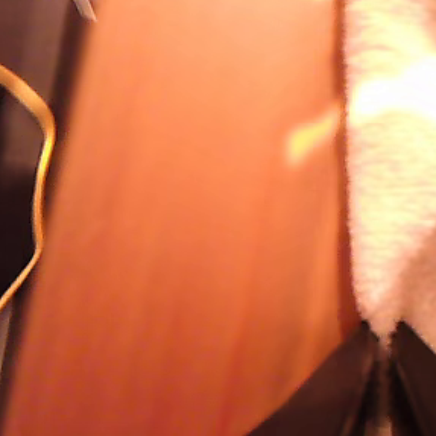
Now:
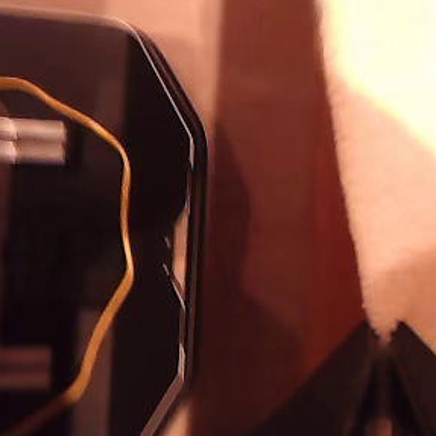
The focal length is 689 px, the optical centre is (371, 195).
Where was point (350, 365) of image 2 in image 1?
on the gripper
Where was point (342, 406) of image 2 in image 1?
on the gripper
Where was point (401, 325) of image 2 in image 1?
on the gripper
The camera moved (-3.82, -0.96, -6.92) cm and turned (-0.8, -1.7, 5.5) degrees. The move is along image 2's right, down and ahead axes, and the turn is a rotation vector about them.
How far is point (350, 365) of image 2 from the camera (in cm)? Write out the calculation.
In image 1: it moves with the camera, so can't triangulate
Estimated depth ≈ 11.0 cm
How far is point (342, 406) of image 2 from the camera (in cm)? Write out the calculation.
In image 1: it moves with the camera, so can't triangulate
Estimated depth ≈ 9.6 cm
